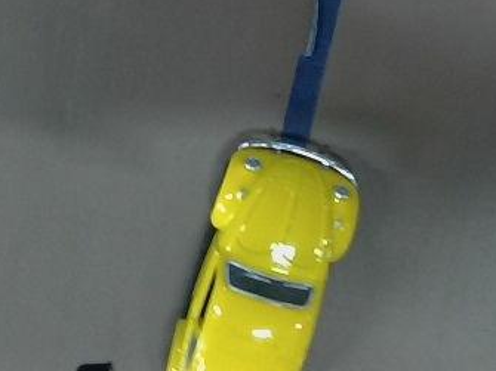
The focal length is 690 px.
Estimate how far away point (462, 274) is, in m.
0.26
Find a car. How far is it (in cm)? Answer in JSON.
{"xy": [286, 209], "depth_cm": 22.3}
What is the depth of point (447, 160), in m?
0.25
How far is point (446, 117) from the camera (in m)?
0.24
